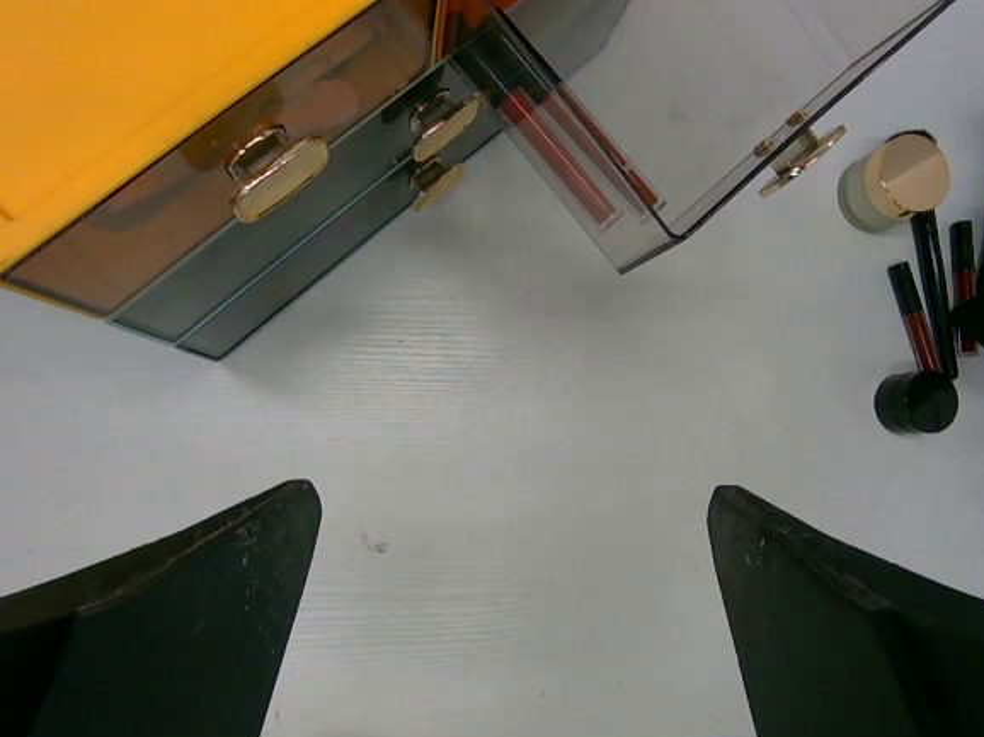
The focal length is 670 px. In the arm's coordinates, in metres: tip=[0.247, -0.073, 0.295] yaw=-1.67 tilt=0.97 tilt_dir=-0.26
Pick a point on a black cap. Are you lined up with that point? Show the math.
Black cap: pixel (916, 400)
Spot straight below the gripper: (431, 473)
Error right in the picture ≈ 0.338 m
Error up in the picture ≈ 0.053 m
Picture right, in the arm's axes = (cos(yaw), sin(yaw)) = (cos(-1.67), sin(-1.67)) = (-0.099, -0.995)
Picture up, in the arm's axes = (-sin(yaw), cos(yaw)) = (0.995, -0.099)
Move = error right · picture right + error up · picture up = 0.338 · (-0.099, -0.995) + 0.053 · (0.995, -0.099) = (0.019, -0.342) m
Goal = tip + move = (0.247, -0.073) + (0.019, -0.342) = (0.266, -0.415) m
Length of the move = √(0.019² + (-0.342)²) = 0.343 m
Lined up (within 0.02 m)? 0.343 ≥ 0.02, so no
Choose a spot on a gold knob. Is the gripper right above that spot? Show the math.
Gold knob: pixel (274, 169)
Spot straight below the gripper: (431, 473)
Error right in the picture ≈ -0.067 m
Error up in the picture ≈ 0.103 m
Picture right, in the arm's axes = (cos(yaw), sin(yaw)) = (cos(-1.67), sin(-1.67)) = (-0.099, -0.995)
Picture up, in the arm's axes = (-sin(yaw), cos(yaw)) = (0.995, -0.099)
Move = error right · picture right + error up · picture up = -0.067 · (-0.099, -0.995) + 0.103 · (0.995, -0.099) = (0.109, 0.056) m
Goal = tip + move = (0.247, -0.073) + (0.109, 0.056) = (0.356, -0.017) m
Length of the move = √(0.109² + 0.056²) = 0.123 m
Lined up (within 0.02 m)? 0.123 ≥ 0.02, so no
